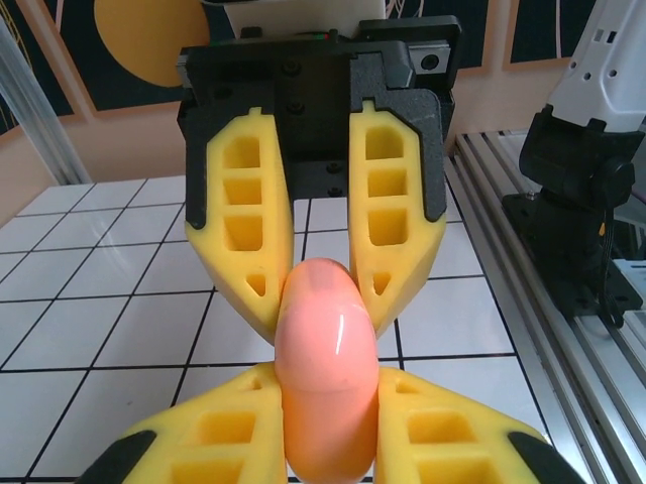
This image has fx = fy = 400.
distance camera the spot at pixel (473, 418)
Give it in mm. 67 mm
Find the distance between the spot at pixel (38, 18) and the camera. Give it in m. 0.619 m
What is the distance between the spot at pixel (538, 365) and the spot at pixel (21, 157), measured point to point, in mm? 821 mm
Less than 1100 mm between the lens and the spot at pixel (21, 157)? yes
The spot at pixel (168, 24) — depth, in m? 0.616 m
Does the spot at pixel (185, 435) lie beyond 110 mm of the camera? no
